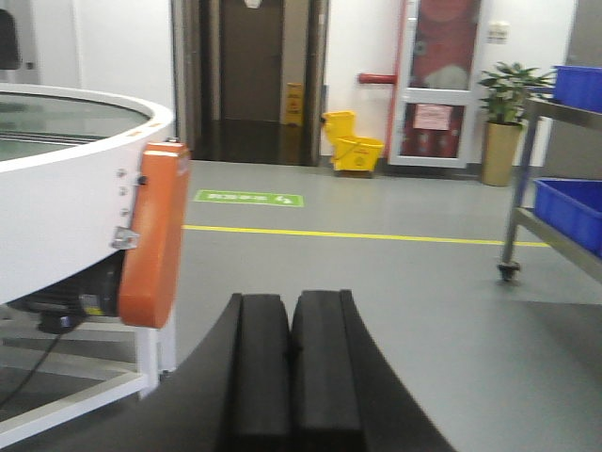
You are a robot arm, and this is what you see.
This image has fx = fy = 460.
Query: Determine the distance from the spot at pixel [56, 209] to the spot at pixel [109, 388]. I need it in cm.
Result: about 57.6 cm
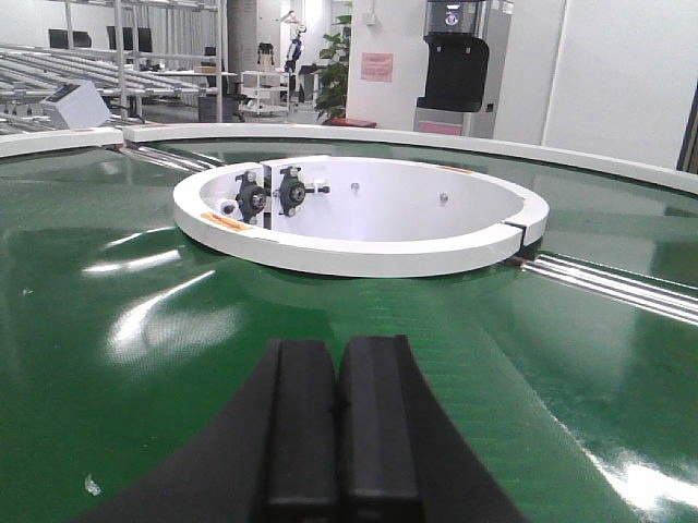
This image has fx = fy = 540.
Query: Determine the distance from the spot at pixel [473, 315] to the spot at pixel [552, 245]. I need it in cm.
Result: about 30.6 cm
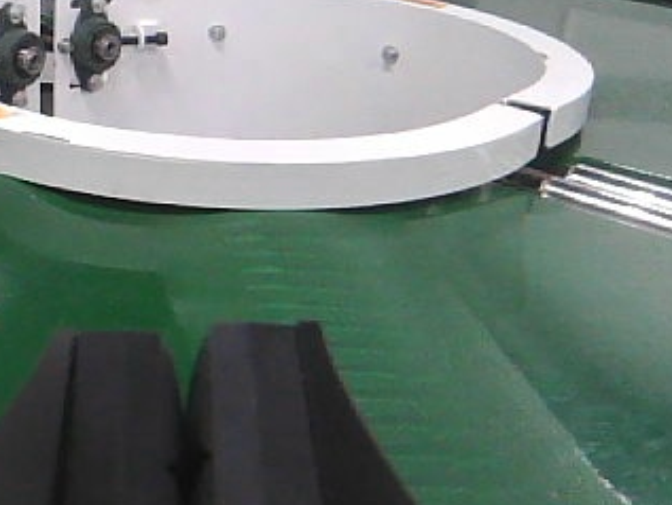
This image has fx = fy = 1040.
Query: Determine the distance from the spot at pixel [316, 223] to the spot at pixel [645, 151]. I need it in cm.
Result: about 32.3 cm
